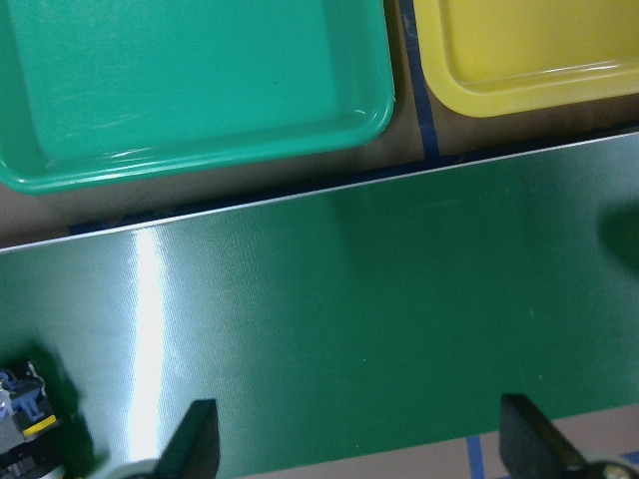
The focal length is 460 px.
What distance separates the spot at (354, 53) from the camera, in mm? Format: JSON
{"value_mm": 289}

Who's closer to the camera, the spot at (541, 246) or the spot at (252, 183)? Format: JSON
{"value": "spot at (541, 246)"}

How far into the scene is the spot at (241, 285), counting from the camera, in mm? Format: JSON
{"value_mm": 249}

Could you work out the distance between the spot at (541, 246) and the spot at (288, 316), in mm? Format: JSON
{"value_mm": 142}

